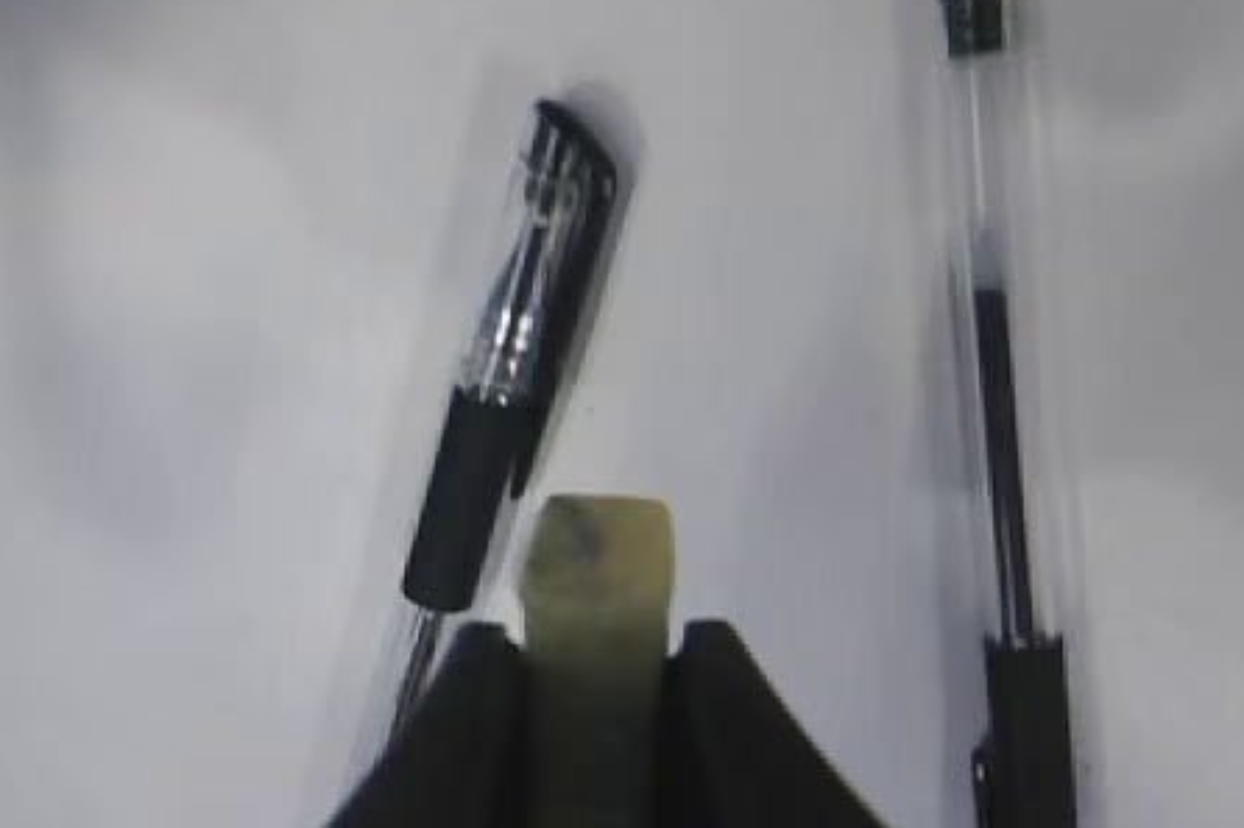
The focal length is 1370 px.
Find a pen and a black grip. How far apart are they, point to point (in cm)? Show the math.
Pen: at (567, 185), depth ≈ 17.3 cm
Black grip: at (486, 436), depth ≈ 18.0 cm
Gap across the image ≈ 3.4 cm
Depth gap = 18.0 - 17.3 = 0.7 cm
Distance = sqrt(gap across the image^2 + depth gap^2) = sqrt(3.4^2 + 0.7^2) = 3.5 cm
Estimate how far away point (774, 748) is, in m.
0.093
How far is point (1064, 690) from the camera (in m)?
0.180
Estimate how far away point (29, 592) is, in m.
0.203
